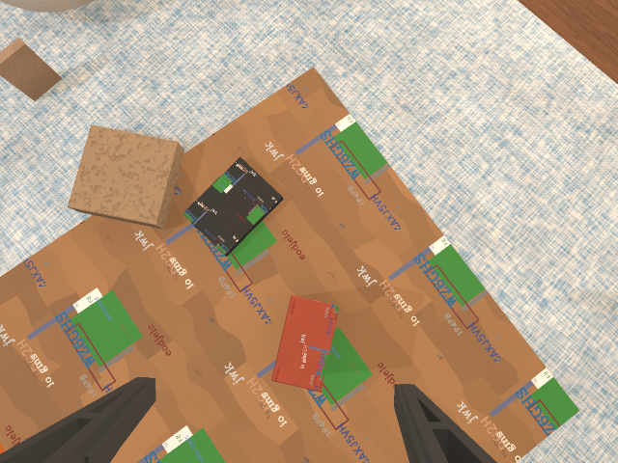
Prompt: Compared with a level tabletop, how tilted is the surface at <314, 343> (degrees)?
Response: About 0 degrees.

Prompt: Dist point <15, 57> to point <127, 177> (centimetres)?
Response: About 14 cm.

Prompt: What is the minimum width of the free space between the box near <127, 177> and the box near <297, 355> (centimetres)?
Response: About 14 cm.

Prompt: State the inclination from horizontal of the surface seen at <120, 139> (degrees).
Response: About 0 degrees.

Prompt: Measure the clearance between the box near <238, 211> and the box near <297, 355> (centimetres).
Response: About 7 cm.

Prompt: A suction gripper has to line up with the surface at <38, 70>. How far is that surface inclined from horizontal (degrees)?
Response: About 90 degrees.

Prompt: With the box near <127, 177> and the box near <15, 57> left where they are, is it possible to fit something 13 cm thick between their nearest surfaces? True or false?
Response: False.

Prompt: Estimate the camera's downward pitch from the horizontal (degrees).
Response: About 81 degrees.

